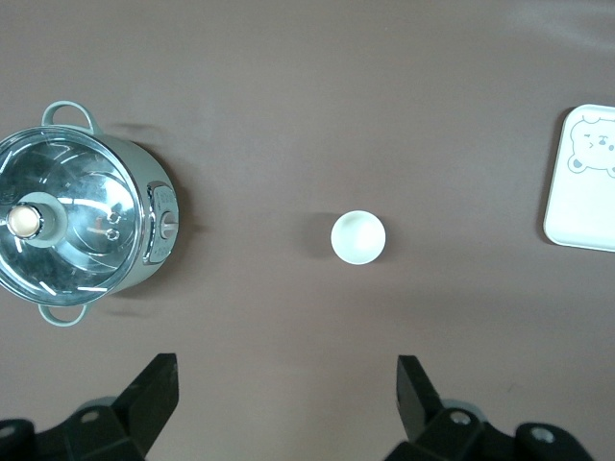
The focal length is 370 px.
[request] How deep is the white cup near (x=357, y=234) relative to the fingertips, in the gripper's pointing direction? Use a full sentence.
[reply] Counting only the direction the gripper points, the white cup near (x=357, y=234) is ahead of the jaw tips by 417 mm.
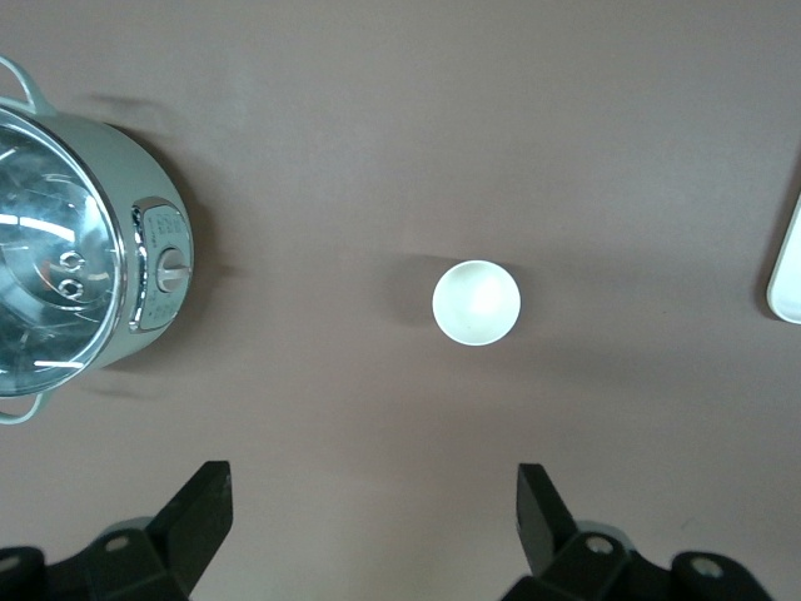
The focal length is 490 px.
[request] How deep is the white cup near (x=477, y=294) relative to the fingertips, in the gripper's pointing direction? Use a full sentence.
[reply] Counting only the direction the gripper points, the white cup near (x=477, y=294) is ahead of the jaw tips by 313 mm.
